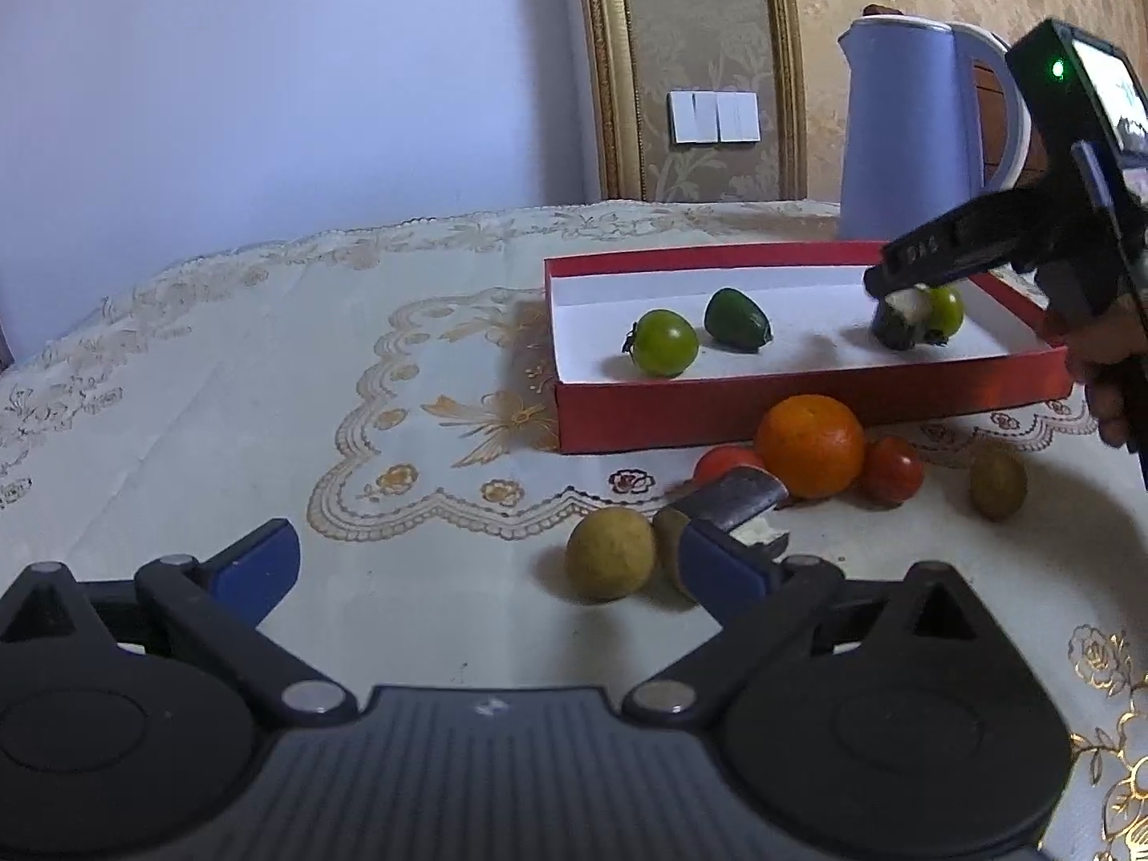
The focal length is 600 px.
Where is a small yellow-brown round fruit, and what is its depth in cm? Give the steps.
Pixel: (610, 544)
Edge pixels: (565, 553), (655, 553)
Apparent size = 655 − 565 = 90 px
True size ≈ 2.8 cm
Distance from the camera = focal length × true size ÷ apparent size = 600 × 2.8 ÷ 90 = 18.7 cm
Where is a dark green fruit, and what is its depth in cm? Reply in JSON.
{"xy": [736, 322], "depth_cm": 31.3}
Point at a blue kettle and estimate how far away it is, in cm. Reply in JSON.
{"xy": [914, 142], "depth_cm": 39.4}
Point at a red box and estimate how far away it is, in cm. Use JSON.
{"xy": [807, 286], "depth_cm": 39.1}
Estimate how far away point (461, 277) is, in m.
0.503
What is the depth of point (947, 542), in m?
0.168
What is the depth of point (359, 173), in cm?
95.8
